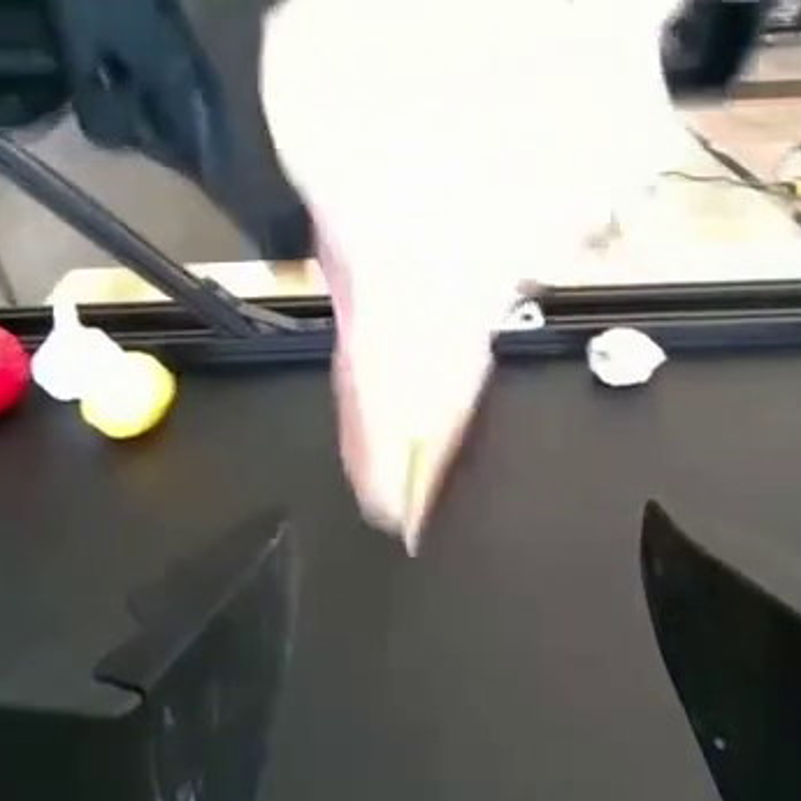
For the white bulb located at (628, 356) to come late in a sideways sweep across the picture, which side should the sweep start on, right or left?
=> left
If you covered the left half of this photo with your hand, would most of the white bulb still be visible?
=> yes
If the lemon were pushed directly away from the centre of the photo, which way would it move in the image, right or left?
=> left
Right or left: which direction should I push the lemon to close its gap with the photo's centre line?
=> right
